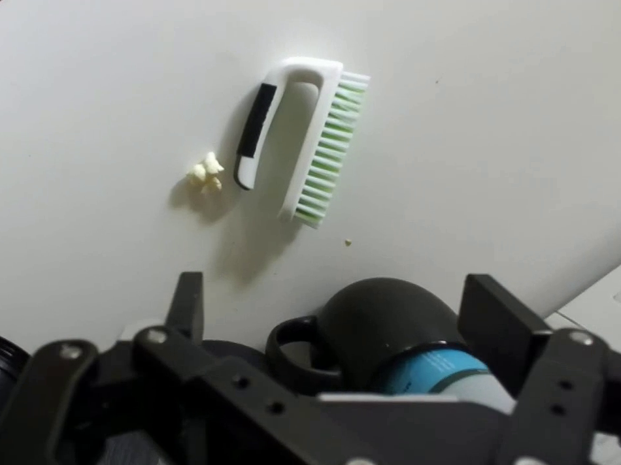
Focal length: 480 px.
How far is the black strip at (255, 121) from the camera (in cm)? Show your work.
Real span ~ 4.7 cm
Edges: (244, 156), (268, 84)
Span in pixels = sqrt((268 - 244)**2 + (156 - 84)**2) = 76 px
Distance from the camera = focal length * real span / span in pixels = 480 * 4.7 / 76 = 29.7 cm
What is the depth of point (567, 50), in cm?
33.5
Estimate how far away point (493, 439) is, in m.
0.084
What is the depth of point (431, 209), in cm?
35.6
